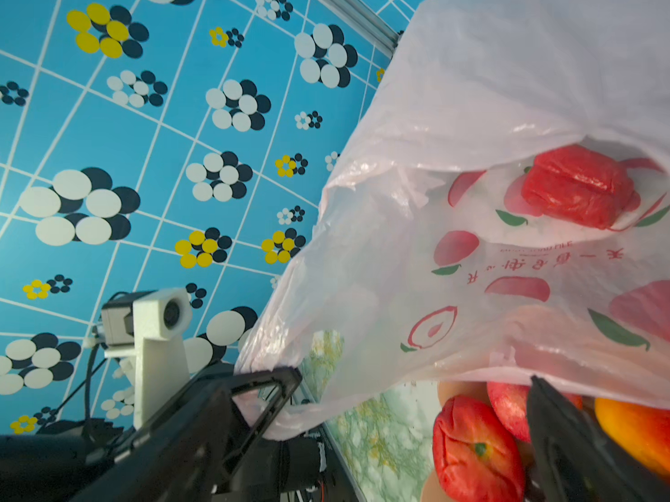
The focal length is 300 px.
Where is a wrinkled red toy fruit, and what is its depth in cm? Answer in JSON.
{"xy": [476, 457], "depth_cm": 20.7}
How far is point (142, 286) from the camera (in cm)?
58.4
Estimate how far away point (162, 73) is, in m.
0.541
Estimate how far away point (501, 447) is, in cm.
20.8
